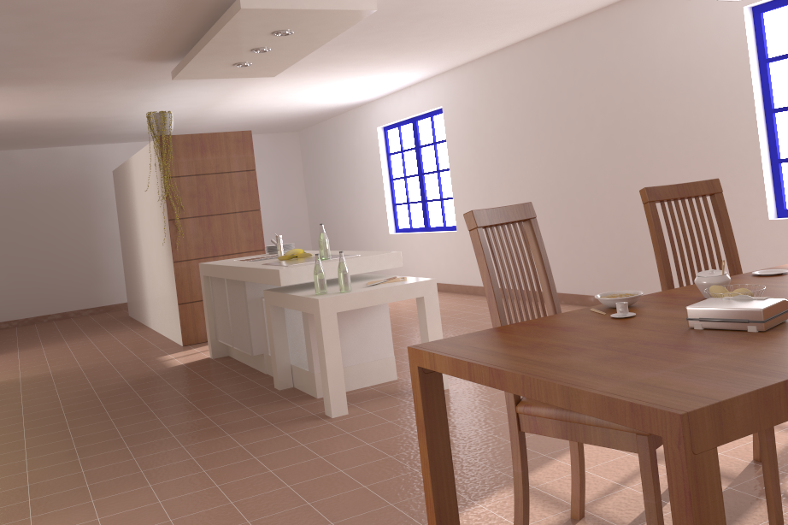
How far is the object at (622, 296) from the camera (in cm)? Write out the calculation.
Opposite edges: (595, 297), (641, 295)
True span ≈ 13.5 cm
Span in the image = √((641 - 595)² + (297 - 295)²) = 46 px
Focal length ≈ 760 px
Depth = focal length · true span / span in the image = 760 · 13.5 / 46 = 223.0 cm
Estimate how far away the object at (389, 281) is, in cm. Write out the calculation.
Opposite edges: (367, 284), (407, 277)
True span ≈ 24.6 cm
Span in the image = √((407 - 367)² + (284 - 277)²) = 41 px
Depth = focal length · true span / span in the image = 760 · 24.6 / 41 = 456.0 cm
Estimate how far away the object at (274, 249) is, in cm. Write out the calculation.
Opposite edges: (265, 250), (293, 248)
True span ≈ 24.1 cm
Span in the image = √((293 - 265)² + (250 - 248)²) = 28 px
Depth = focal length · true span / span in the image = 760 · 24.1 / 28 = 654.1 cm
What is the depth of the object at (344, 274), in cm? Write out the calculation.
Opposite edges: (341, 251), (345, 292)
True span ≈ 23.4 cm
Span in the image = √((345 - 341)² + (292 - 251)²) = 41 px
Depth = focal length · true span / span in the image = 760 · 23.4 / 41 = 433.8 cm
